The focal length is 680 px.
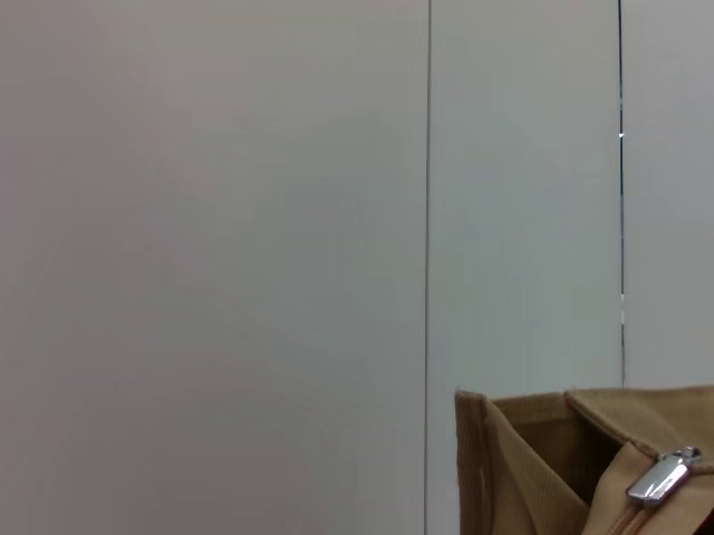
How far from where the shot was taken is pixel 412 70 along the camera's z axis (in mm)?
615

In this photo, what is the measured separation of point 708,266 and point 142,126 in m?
0.72

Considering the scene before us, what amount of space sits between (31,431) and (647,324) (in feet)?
2.52

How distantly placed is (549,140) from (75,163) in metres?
0.57

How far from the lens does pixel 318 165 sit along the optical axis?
0.53 meters

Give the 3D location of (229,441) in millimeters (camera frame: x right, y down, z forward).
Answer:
(-82, 118, 467)

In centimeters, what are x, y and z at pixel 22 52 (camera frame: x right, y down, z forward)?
(-18.2, -12.2, 38.3)

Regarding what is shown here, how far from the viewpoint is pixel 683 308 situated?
0.87 meters

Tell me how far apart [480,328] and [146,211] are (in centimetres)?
37.6

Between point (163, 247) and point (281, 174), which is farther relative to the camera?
point (281, 174)

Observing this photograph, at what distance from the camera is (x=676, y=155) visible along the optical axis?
88.4 cm

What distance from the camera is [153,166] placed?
16.97 inches

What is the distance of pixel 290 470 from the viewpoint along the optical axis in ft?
1.65

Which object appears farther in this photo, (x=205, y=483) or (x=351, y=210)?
(x=351, y=210)

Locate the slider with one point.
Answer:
(657, 478)

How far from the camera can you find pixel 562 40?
2.711 feet

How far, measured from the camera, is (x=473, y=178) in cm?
68.4
